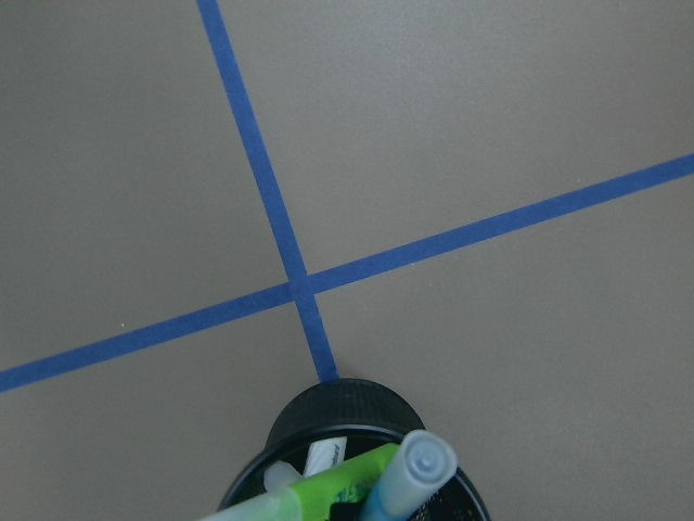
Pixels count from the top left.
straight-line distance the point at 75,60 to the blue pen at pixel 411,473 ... 259 mm
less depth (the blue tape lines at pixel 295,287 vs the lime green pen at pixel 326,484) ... the lime green pen
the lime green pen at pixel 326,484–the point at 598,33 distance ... 258 mm
